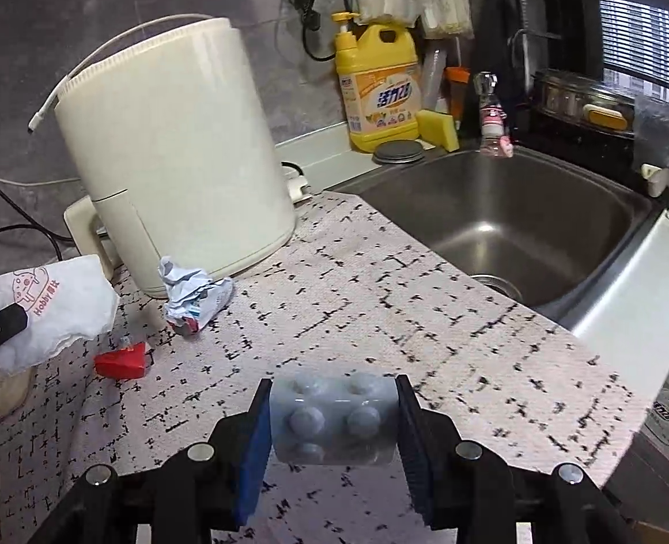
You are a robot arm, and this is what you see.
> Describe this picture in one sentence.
A black gripper holds a light grey block above a speckled mat on a kitchen counter, with a cream appliance, bits of crumpled litter, a yellow soap bottle and a metal sink beyond it.
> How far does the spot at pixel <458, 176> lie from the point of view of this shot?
21.5 inches
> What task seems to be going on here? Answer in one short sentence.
A gripper is holding a pale studded block over a kitchen counter, perhaps to move it or put it down.
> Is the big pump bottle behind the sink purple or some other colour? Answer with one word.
Yellow
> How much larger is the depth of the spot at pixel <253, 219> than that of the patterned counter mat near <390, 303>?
2.2 inches
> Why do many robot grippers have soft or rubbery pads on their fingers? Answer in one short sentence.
Soft pads add grip and help keep objects from slipping or being damaged.
